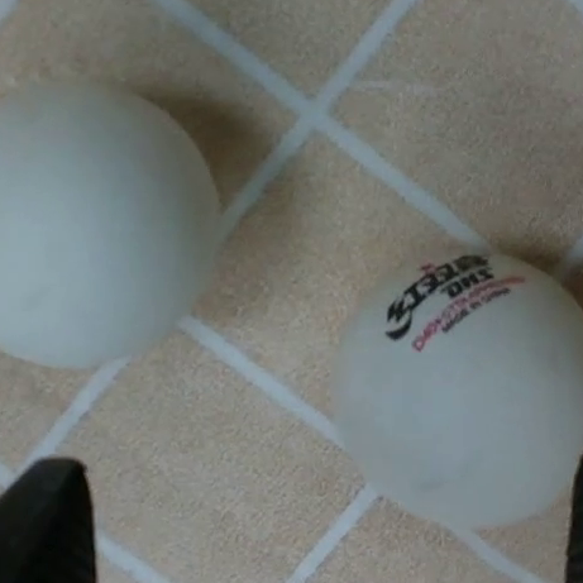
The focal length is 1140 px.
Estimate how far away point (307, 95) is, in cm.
17.8
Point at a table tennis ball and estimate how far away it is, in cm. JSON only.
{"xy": [76, 200], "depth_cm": 14.3}
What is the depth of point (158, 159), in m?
0.150
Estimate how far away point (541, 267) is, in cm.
18.5
